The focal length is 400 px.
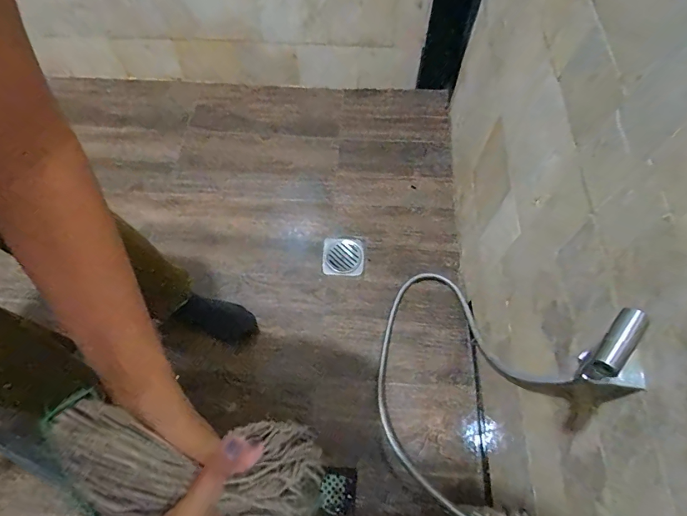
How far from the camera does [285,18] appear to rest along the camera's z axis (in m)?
1.14

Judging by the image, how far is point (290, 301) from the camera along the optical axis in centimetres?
100.3

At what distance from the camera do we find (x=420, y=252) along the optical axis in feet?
3.56

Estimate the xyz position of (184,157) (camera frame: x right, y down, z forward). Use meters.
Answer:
(-0.517, -0.327, 1.282)

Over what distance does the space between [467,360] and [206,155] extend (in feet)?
3.26

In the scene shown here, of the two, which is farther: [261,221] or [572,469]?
[261,221]

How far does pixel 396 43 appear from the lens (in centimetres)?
123.0

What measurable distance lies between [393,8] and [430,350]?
0.96 metres

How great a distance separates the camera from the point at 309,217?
1.13 m

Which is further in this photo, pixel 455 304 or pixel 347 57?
pixel 347 57

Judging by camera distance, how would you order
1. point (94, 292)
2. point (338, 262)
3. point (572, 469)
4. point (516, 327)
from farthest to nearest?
point (338, 262) > point (516, 327) > point (572, 469) > point (94, 292)

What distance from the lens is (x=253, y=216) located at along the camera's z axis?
113.7 centimetres

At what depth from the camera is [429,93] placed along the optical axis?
1.36 m

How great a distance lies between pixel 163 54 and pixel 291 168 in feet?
1.90

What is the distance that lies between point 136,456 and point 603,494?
481 millimetres

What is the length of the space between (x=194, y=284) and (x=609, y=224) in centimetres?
87.9

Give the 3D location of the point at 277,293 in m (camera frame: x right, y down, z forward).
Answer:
(-0.171, 0.091, 1.015)

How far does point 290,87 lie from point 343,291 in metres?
0.76

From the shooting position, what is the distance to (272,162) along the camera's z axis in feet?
4.10

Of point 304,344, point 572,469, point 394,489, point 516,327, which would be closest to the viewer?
point 572,469

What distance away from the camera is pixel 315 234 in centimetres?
111.0

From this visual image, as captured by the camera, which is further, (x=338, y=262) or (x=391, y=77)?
(x=391, y=77)

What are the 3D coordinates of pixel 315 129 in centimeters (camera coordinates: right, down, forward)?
(-9.2, -42.8, 132.0)
